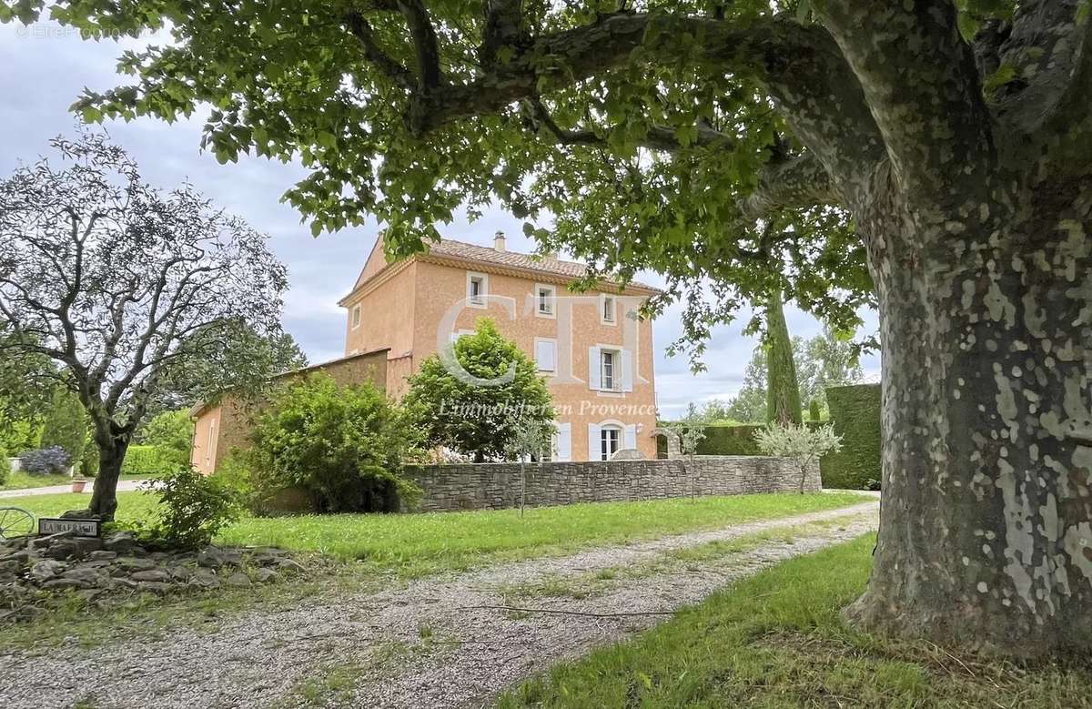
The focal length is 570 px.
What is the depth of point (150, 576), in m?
5.02
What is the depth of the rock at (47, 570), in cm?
485.4
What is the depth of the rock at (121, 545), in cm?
550.0
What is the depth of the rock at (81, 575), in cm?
485.5
